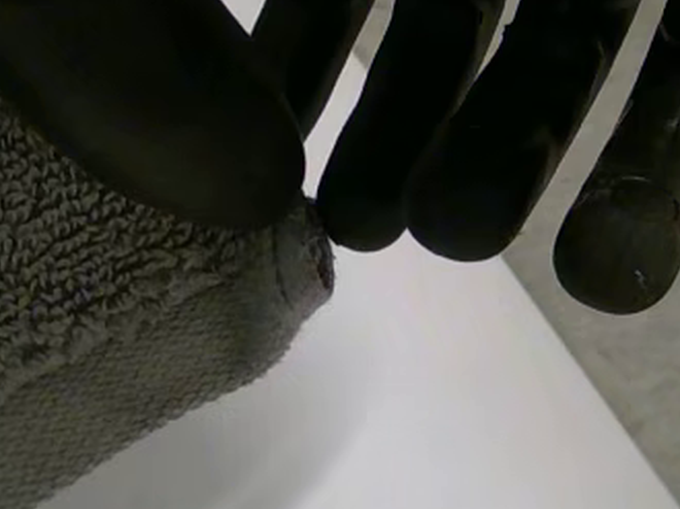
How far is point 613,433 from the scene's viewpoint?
0.498 meters

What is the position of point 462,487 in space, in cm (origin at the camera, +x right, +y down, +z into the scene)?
(4.9, 9.4, 32.0)

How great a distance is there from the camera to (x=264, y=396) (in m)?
0.264

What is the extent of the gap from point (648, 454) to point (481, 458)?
23.3cm

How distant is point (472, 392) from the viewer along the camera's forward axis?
1.232ft

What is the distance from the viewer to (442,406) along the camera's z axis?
0.345m

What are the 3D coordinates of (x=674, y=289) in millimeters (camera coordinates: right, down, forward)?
(206, 22, 494)

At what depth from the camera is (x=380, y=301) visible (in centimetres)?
36.5

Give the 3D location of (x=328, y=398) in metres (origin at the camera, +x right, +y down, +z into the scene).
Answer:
(-0.004, 0.052, 0.290)

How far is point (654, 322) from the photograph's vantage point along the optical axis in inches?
19.82

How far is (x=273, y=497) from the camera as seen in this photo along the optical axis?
238mm

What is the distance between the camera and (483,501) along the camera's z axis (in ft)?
1.071

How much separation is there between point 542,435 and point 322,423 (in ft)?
0.576

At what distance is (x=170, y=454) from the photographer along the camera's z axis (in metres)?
0.220
